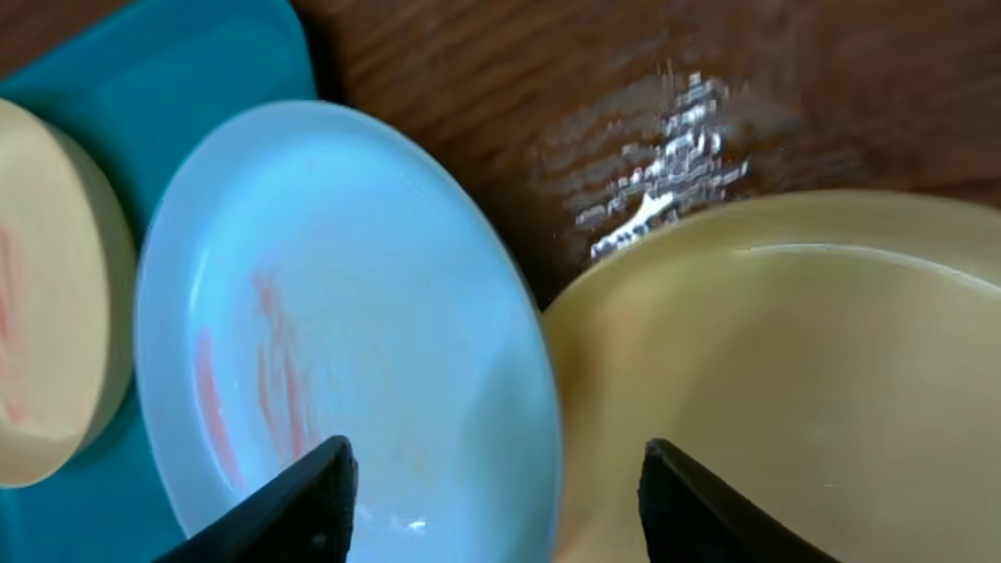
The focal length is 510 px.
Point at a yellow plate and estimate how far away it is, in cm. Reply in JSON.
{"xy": [68, 251], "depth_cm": 24.1}
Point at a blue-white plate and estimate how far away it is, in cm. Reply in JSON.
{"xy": [338, 321], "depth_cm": 18.3}
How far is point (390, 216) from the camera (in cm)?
16.3
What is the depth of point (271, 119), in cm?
16.5
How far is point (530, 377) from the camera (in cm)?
15.0
